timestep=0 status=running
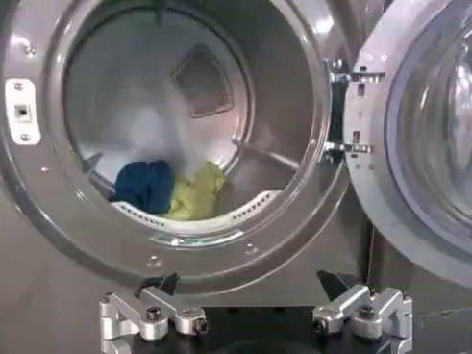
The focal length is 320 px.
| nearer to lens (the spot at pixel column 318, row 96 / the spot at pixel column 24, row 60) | spot at pixel column 24, row 60 |
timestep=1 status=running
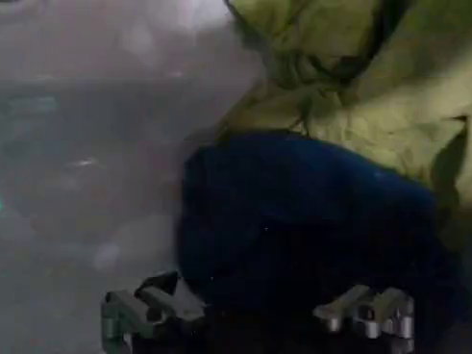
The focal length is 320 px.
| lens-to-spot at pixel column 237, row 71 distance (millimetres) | 227 |
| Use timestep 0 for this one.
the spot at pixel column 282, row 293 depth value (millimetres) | 179 |
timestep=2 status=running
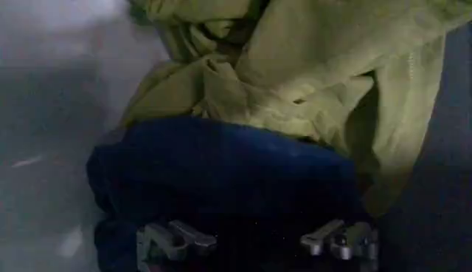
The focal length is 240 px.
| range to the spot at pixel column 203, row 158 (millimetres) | 152 |
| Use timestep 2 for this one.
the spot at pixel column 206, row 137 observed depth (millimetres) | 152 |
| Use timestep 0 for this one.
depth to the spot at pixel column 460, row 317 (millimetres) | 218 |
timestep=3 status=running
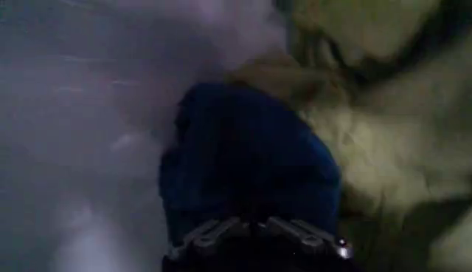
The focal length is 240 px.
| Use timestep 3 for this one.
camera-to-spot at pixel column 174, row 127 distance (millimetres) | 189 |
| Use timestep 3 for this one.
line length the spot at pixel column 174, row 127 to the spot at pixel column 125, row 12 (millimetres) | 85 |
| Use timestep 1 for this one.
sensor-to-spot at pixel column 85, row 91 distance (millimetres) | 203 |
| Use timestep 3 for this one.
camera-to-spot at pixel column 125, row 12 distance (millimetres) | 164 |
